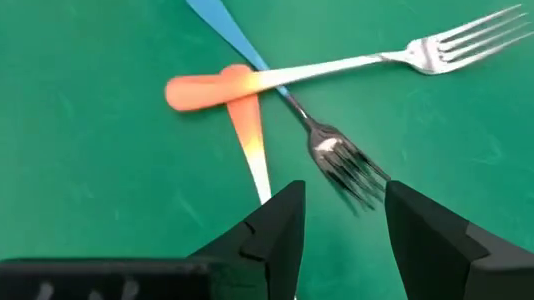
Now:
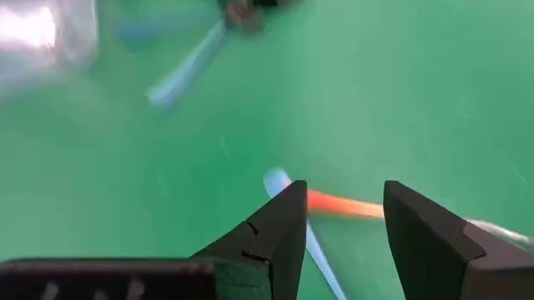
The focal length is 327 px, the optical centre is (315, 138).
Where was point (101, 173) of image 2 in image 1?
out of view
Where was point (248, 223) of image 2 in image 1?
on the gripper
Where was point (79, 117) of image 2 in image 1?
out of view
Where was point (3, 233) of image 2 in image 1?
out of view
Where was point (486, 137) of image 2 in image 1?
out of view
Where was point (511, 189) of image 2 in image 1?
out of view
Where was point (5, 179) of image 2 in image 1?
out of view
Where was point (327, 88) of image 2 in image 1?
out of view
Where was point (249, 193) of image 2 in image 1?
[171, 6]
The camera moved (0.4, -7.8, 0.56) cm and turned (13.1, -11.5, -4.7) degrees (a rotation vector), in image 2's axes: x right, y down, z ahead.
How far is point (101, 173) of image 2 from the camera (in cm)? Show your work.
Same point in image 1: out of view, so can't triangulate
Depth by eye ≈ 25.1 cm
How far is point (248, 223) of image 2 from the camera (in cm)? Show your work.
Same point in image 1: it moves with the camera, so can't triangulate
Depth by eye ≈ 7.5 cm
